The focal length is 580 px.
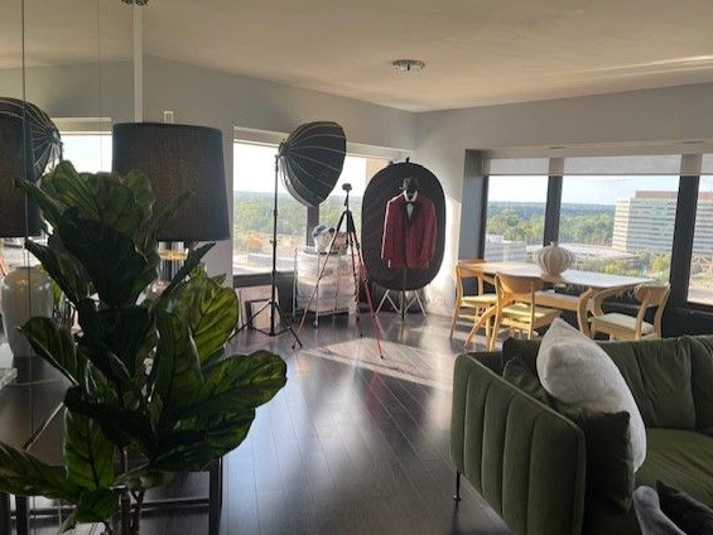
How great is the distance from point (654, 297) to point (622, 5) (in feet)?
7.68

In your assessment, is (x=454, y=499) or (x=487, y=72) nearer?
(x=454, y=499)

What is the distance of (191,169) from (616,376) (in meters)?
1.74

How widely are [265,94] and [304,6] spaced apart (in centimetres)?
237

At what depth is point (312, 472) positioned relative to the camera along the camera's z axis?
299cm

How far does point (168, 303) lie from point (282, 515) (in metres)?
1.79

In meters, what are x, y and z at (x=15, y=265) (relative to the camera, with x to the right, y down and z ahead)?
(-0.80, 0.00, 1.40)

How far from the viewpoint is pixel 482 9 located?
3079mm

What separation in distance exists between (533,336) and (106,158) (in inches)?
155

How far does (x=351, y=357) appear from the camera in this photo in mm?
5020

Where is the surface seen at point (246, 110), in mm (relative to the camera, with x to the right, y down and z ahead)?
(-994, -1425, 5340)

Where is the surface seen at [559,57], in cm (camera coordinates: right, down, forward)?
(141, -145, 402)

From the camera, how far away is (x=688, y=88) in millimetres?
4804

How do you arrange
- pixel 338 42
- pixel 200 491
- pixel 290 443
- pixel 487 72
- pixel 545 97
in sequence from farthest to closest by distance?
pixel 545 97 > pixel 487 72 > pixel 338 42 > pixel 290 443 > pixel 200 491

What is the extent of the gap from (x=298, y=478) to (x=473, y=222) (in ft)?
14.9

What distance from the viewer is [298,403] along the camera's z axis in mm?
3912

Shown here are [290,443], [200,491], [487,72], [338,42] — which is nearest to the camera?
[200,491]

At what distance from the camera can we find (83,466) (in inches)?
41.6

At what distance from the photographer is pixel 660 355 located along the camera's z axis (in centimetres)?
268

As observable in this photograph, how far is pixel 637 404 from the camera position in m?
2.57

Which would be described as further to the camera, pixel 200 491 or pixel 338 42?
pixel 338 42

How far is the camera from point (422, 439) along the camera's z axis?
11.3 feet

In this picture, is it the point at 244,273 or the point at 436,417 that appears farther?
the point at 244,273
